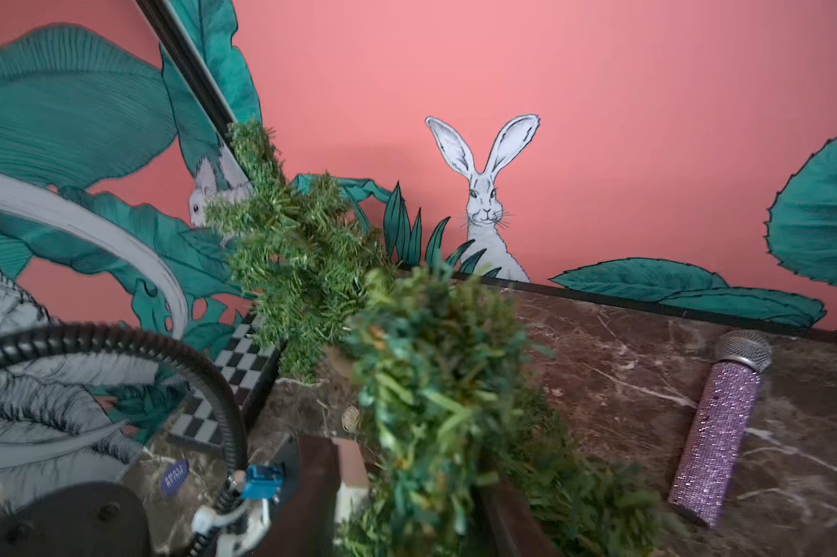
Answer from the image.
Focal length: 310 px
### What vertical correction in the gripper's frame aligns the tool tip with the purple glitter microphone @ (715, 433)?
Shift 8.1 in down.

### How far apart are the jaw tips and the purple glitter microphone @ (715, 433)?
I estimate 17.5 in.

